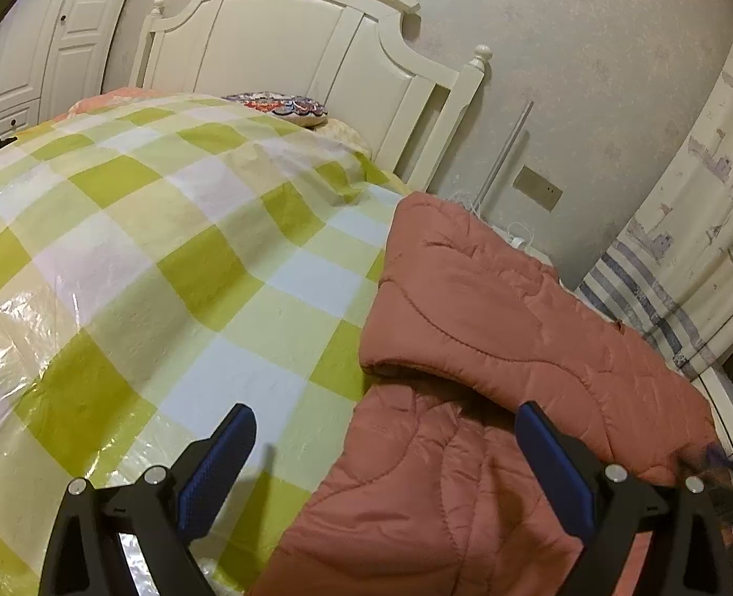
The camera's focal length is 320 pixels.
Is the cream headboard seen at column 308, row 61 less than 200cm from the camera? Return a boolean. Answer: True
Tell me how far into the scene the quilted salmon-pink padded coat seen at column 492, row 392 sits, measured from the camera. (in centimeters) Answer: Roughly 13.5cm
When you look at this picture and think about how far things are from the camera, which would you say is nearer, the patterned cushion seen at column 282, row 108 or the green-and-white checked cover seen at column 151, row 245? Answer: The green-and-white checked cover
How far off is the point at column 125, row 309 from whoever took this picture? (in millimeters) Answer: Roughly 136mm
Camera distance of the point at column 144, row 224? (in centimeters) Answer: Roughly 16.2cm
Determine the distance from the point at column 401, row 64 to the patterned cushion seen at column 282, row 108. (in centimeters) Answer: Roughly 44.0cm
